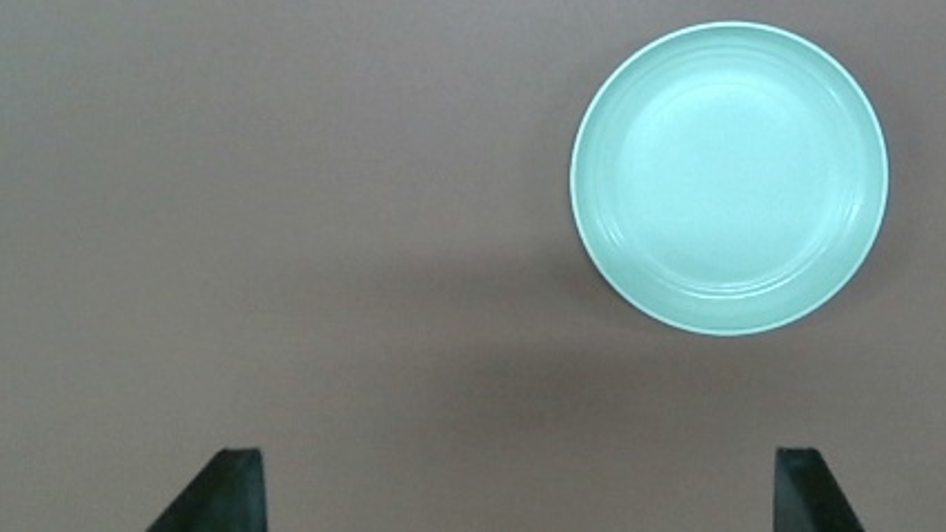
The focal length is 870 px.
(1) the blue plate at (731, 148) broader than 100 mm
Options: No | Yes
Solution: Yes
